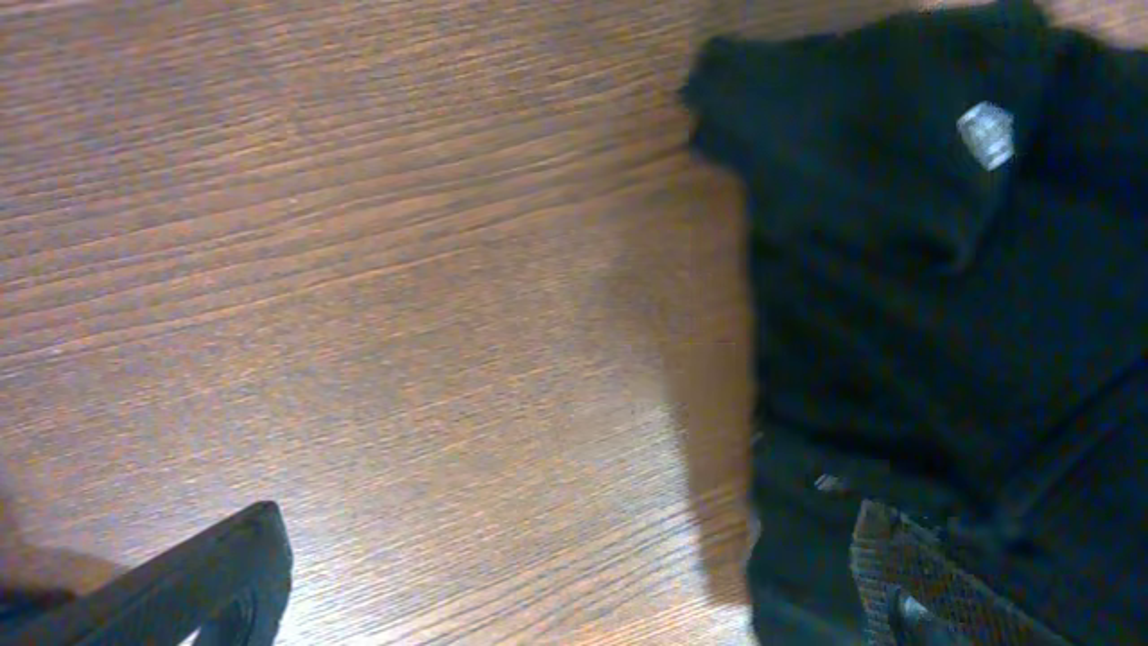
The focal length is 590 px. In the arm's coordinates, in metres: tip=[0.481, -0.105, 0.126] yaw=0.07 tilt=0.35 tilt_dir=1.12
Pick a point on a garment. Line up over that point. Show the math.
Garment: at (946, 253)
Where the gripper would land: (510, 358)
Offset right in the image: about 0.152 m
Offset up in the image: about 0.042 m
Image right, in the arm's axes = (cos(yaw), sin(yaw)) = (cos(0.07), sin(0.07)) = (0.998, 0.070)
Image up, in the arm's axes = (-sin(yaw), cos(yaw)) = (-0.070, 0.998)
Move = offset right * image right + offset up * image up = 0.152 * (0.998, 0.070) + 0.042 * (-0.070, 0.998) = (0.149, 0.053) m
Goal = tip + move = (0.481, -0.105) + (0.149, 0.053) = (0.630, -0.052) m
Distance to move = sqrt(0.149^2 + 0.053^2) = 0.158 m
Lined up to begin with (within 0.02 m)? 0.158 >= 0.02, so no
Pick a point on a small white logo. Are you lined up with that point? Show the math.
Small white logo: at (987, 122)
Where the gripper would land: (510, 358)
Offset right in the image: about 0.163 m
Offset up in the image: about 0.088 m
Image right, in the arm's axes = (cos(yaw), sin(yaw)) = (cos(0.07), sin(0.07)) = (0.998, 0.070)
Image up, in the arm's axes = (-sin(yaw), cos(yaw)) = (-0.070, 0.998)
Move = offset right * image right + offset up * image up = 0.163 * (0.998, 0.070) + 0.088 * (-0.070, 0.998) = (0.157, 0.099) m
Goal = tip + move = (0.481, -0.105) + (0.157, 0.099) = (0.638, -0.006) m
Distance to move = sqrt(0.157^2 + 0.099^2) = 0.186 m
Lined up (within 0.02 m)? 0.186 >= 0.02, so no
